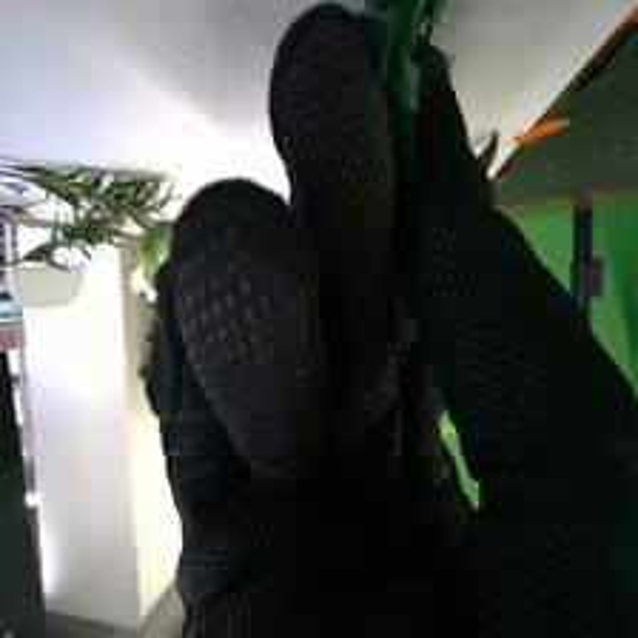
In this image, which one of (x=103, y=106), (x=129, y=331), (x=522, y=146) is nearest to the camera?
(x=103, y=106)

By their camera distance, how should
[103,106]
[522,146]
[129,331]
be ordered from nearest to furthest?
1. [103,106]
2. [522,146]
3. [129,331]

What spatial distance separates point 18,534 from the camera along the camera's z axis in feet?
2.418

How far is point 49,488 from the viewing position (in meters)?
3.086

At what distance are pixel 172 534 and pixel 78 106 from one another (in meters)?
3.777

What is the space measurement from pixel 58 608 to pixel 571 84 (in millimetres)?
4358

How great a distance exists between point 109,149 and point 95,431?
3.523 m

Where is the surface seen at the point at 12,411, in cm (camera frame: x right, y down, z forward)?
(-70.5, 12.1, 72.8)

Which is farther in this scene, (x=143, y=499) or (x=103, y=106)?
(x=143, y=499)

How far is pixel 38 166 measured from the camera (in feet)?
0.477

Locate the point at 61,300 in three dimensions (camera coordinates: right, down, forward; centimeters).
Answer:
(-205.8, -7.4, 251.4)

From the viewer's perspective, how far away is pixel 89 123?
12.8 cm

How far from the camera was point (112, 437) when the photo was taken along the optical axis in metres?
2.940

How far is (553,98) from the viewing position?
0.453 feet

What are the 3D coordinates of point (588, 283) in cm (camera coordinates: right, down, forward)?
(36.9, -2.6, 44.3)

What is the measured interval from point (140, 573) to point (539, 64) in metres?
3.687

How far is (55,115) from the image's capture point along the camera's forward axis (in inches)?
4.79

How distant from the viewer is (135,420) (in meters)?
2.959

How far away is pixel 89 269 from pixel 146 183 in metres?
3.393

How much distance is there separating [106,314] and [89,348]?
261 millimetres

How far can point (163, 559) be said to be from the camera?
3238mm

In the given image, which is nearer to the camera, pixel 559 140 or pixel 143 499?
pixel 559 140

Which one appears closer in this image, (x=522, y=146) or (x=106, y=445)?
(x=522, y=146)
